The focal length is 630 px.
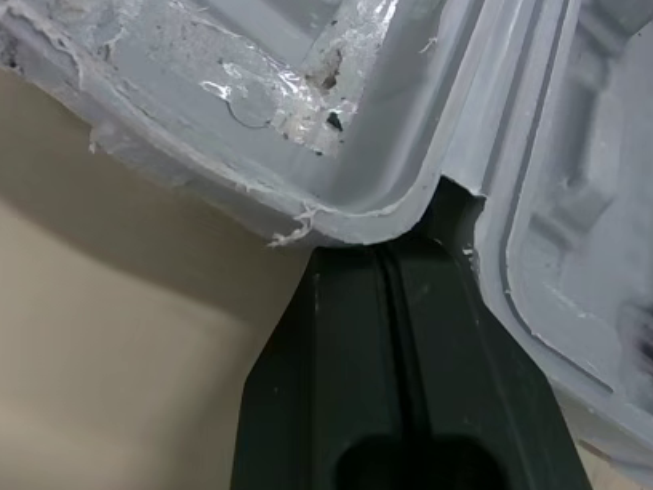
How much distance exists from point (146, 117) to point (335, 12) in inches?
2.16

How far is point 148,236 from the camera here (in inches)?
3.72

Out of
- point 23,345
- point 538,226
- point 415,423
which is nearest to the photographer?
point 415,423

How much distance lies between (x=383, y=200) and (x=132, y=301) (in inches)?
1.57

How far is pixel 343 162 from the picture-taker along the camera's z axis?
0.098 metres

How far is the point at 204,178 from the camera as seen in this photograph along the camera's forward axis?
0.072 m

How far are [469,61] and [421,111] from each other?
0.044ft

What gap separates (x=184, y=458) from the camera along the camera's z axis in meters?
0.092

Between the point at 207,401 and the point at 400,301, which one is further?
the point at 207,401

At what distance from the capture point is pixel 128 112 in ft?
0.215

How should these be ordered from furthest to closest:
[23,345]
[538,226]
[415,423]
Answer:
[538,226] → [23,345] → [415,423]

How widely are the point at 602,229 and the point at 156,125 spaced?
9.5cm

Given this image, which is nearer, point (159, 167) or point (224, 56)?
point (159, 167)

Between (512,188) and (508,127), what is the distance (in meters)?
0.010

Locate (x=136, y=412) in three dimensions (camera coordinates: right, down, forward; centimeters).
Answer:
(-2.7, 2.3, 9.0)

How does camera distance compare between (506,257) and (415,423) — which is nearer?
(415,423)

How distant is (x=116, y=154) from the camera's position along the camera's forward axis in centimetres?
7.3

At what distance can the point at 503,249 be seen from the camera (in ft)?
0.288

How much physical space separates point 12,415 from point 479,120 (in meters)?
0.077

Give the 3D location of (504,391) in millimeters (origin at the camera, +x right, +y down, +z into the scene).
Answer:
(17, 14, 62)

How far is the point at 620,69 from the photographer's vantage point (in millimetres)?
138

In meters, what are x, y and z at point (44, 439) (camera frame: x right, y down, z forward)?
(-0.037, 0.026, 0.085)

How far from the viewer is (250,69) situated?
99mm
